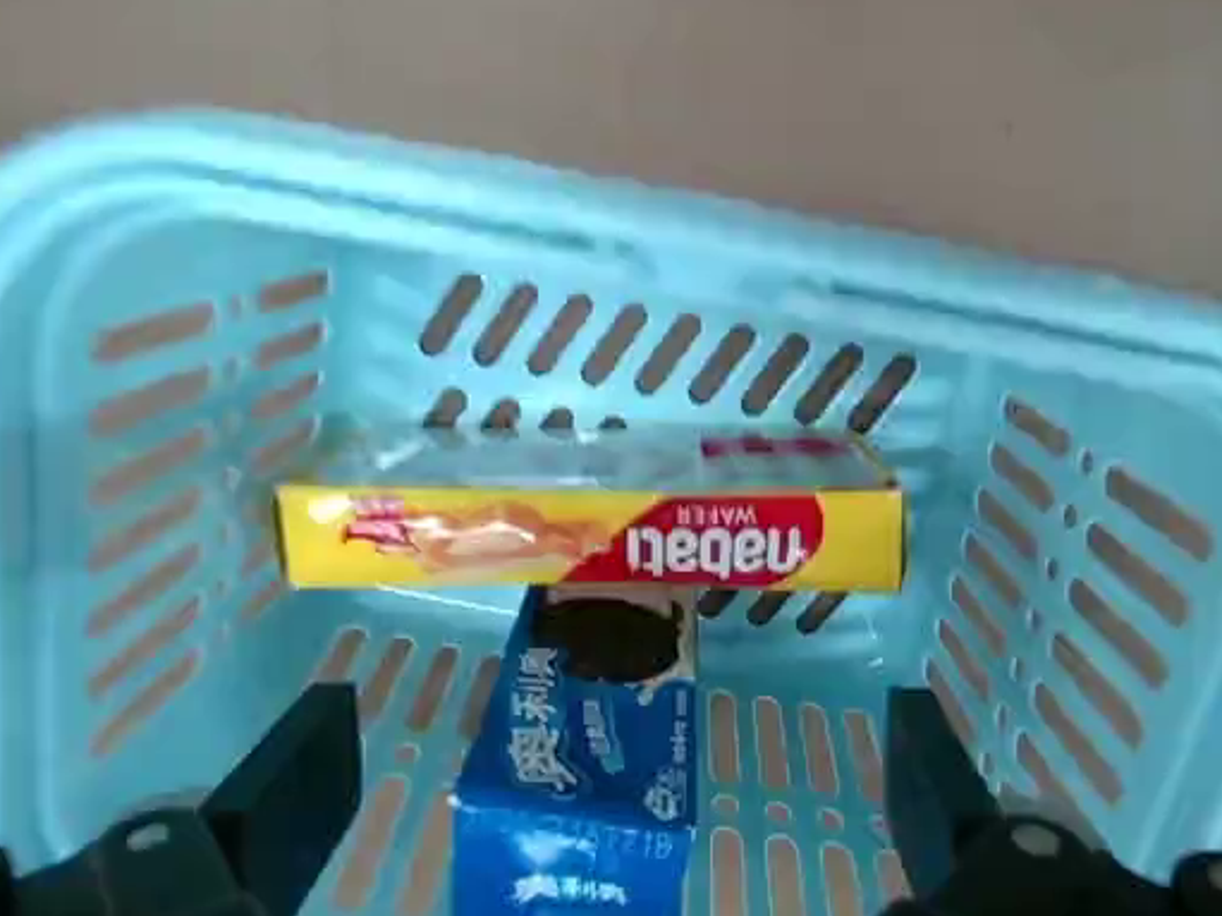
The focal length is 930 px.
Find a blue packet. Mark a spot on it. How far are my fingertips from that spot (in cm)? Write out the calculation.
Where the fingertips would meet: pixel (627, 704), depth: about 15.6 cm
Blue packet: pixel (567, 771), depth: about 23.9 cm
Forward = object depth - fingertip depth = 23.9 - 15.6 = 8.3 cm
Right of the fingertips: about -2.0 cm
Down from the fingertips: about 4.4 cm
Distance = sqrt(forward^2 + right^2 + down^2) = sqrt(8.3^2 + (-2.0)^2 + 4.4^2) = 9.6 cm
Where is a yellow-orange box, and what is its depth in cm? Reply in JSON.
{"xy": [587, 534], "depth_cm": 28.8}
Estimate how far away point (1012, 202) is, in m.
0.355
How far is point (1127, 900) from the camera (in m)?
0.094
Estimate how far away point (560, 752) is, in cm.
24.6
